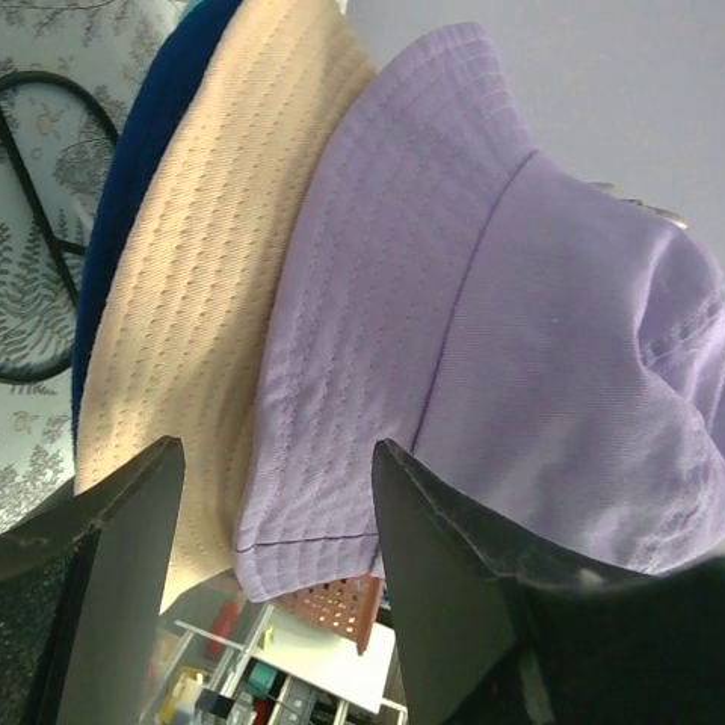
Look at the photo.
The lavender hat at pixel [485, 313] reaches the tan hat at pixel [175, 358] after moving, by the camera's directions, 8.9 centimetres to the left, 1.4 centimetres down and 2.1 centimetres back.
Carrying the tan hat at pixel [175, 358] to the brim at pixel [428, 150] means a horizontal move to the right in the frame.
Considering only the image's vertical axis, the way the tan hat at pixel [175, 358] lies from the brim is down.
